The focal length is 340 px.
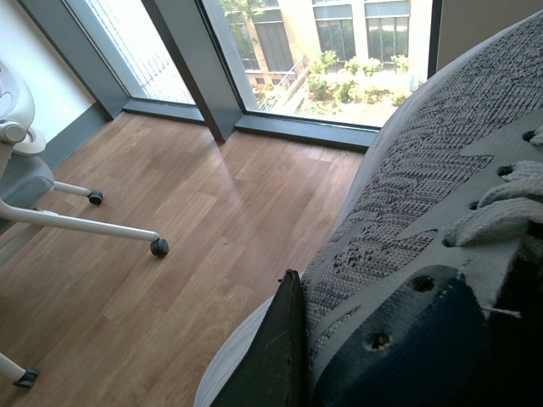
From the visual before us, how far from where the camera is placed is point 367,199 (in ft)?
0.351

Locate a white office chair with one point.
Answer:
(34, 211)

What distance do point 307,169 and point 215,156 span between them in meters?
0.422

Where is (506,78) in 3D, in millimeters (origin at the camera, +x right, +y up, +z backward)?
(81, 44, -115)

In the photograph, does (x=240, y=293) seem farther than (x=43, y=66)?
No

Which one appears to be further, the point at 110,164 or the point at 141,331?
the point at 110,164

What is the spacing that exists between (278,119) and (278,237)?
2.036ft

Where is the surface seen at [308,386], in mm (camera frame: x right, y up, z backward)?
(7, -34, -65)

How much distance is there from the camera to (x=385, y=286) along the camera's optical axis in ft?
0.244

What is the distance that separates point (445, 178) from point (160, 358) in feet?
3.057

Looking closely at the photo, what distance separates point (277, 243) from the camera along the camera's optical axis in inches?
39.71

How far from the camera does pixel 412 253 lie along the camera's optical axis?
0.258 ft

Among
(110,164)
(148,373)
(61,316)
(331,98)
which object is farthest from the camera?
(110,164)

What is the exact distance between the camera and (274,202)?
3.718 feet

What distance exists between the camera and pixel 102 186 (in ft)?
4.918

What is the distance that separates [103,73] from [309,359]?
2072 mm

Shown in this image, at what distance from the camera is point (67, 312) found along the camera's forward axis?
105.8 centimetres

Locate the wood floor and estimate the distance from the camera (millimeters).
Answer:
(170,195), 1318 millimeters

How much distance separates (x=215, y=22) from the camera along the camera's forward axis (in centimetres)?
125.6

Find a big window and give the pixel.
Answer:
[339,51]
